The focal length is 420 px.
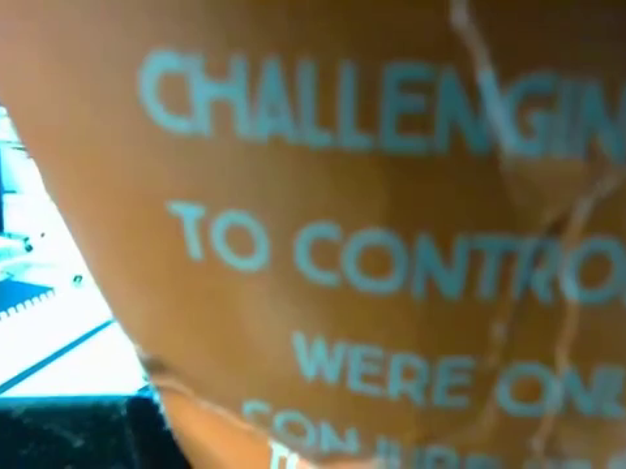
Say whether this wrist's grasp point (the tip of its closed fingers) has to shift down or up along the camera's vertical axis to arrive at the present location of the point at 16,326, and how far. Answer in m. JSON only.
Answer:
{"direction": "down", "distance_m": 0.549}

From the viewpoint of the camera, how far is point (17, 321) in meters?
2.829

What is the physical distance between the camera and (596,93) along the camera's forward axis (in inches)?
1.71

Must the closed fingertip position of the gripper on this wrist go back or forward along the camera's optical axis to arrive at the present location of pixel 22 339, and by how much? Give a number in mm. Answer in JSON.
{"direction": "forward", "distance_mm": 2522}

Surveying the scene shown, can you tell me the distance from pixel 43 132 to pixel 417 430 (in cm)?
6.1

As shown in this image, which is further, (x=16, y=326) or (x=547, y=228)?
(x=16, y=326)

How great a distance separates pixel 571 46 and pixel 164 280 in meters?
0.056

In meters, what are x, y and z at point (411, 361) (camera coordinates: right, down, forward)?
(0.013, 0.017, 0.054)

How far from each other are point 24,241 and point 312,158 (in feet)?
14.706

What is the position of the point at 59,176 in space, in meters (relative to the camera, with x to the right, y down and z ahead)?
(-0.031, -0.007, 0.056)

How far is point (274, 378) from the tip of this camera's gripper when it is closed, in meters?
0.056

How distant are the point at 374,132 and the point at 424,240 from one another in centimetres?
1.4

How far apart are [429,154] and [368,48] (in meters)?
0.013

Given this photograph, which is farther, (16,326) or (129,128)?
(16,326)

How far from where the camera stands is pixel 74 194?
0.056m

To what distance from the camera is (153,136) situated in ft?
0.170

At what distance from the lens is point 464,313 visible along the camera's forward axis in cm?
5.1

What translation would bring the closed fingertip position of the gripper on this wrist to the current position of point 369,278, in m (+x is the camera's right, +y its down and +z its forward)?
(-0.014, -0.015, -0.056)

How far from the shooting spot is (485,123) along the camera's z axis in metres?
0.045

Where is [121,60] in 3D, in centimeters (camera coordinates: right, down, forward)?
(-2.1, -2.0, 5.0)

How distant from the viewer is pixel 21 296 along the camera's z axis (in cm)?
316.6

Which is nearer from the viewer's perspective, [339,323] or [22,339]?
[339,323]

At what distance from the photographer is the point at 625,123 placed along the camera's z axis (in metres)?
0.044

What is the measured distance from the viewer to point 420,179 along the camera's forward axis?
0.155 ft
